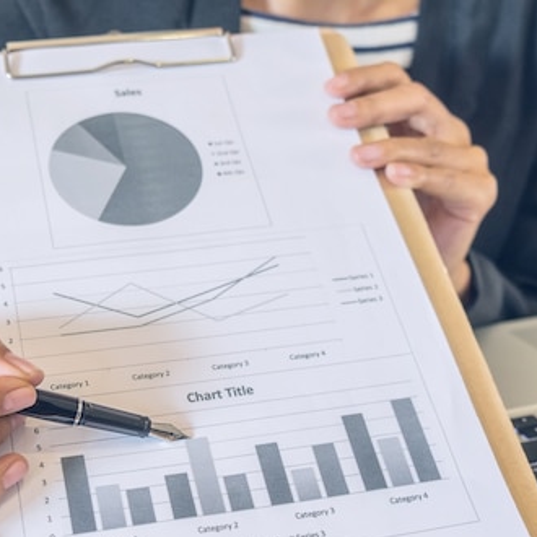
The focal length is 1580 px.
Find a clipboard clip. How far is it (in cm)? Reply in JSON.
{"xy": [114, 54], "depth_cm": 64.7}
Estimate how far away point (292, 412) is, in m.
0.551
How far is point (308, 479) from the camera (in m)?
0.537
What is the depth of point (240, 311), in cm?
57.2
